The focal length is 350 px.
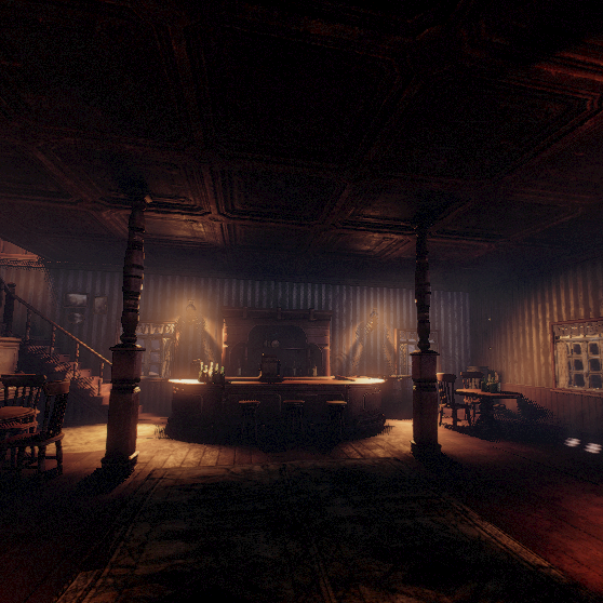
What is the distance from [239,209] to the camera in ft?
19.1

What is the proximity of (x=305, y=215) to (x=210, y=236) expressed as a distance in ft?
7.41

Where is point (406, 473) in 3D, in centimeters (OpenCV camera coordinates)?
(140, 230, 442)

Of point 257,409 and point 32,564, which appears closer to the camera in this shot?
point 32,564

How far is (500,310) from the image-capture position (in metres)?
9.90

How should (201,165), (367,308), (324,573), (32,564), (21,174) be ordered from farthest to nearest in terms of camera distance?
(367,308) > (21,174) > (201,165) > (32,564) > (324,573)

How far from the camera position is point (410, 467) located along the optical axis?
473 cm

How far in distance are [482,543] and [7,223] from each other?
8811 mm

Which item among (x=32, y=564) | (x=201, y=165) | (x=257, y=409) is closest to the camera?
(x=32, y=564)

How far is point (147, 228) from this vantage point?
22.5ft

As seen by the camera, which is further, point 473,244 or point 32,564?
point 473,244

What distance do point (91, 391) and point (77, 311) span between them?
8.40 feet

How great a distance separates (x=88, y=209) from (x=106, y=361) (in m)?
3.74

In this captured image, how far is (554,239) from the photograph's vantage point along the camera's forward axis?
6.74 metres

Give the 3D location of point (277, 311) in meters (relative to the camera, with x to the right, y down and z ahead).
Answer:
(-0.66, 0.31, 9.74)

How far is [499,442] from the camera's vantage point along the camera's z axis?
620 cm

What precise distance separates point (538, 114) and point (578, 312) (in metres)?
6.08

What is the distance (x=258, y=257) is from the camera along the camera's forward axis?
8650mm

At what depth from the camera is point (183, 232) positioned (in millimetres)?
7040

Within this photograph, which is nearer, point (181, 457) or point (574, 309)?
point (181, 457)

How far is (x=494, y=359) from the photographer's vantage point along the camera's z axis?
10021 mm

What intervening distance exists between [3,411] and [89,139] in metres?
3.56

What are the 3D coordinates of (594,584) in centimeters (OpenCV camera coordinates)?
(208, 200, 225)
